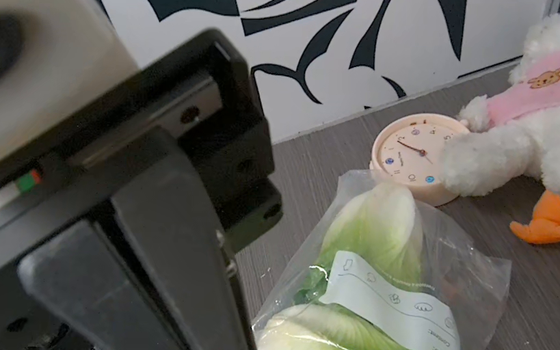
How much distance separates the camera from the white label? 38.7 centimetres from the camera.
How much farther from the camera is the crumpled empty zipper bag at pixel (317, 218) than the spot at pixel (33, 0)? I don't see any crumpled empty zipper bag in this image.
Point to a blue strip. There isn't a blue strip in this view.
